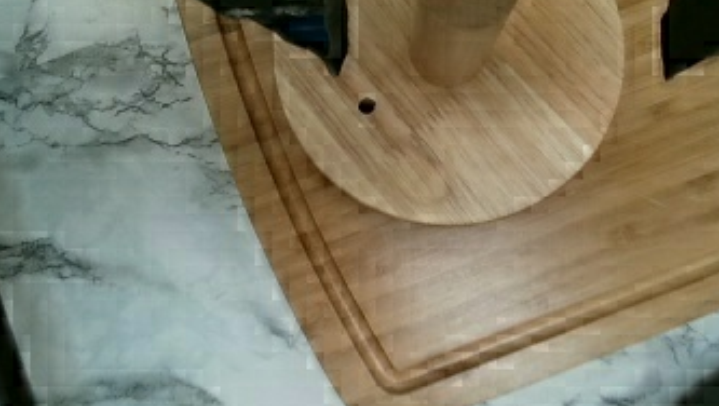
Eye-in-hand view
The extra depth of pixel [225, 223] over the lid @ [450, 109] is 4.0 centimetres.
Pixel [307, 314] has a depth from the camera of 28.6 centimetres.
The distance between the camera and pixel [594, 119] comes out to 26.5 centimetres.
